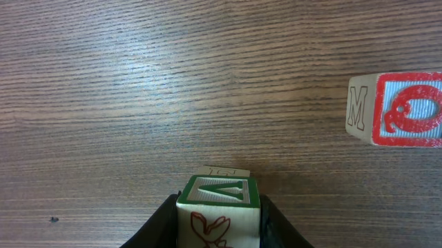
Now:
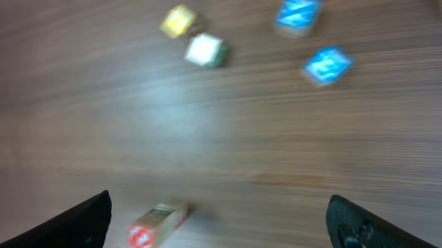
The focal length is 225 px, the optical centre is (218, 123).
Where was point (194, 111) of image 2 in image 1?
out of view
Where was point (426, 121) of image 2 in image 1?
out of view
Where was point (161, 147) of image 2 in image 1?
[184, 47]
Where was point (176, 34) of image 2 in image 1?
out of view
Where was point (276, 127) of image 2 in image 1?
out of view
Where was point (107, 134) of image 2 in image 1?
[40, 32]
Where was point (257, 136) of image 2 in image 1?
out of view
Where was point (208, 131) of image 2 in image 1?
out of view
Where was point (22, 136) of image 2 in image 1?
out of view
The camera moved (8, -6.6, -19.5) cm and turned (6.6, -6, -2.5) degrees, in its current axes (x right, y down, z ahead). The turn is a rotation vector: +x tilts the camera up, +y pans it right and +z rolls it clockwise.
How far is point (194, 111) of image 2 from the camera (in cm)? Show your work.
Same point in image 1: out of view, so can't triangulate
Depth by eye ≈ 31.5 cm
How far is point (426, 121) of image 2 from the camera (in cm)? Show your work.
Same point in image 1: out of view, so can't triangulate
Depth by eye ≈ 23.5 cm
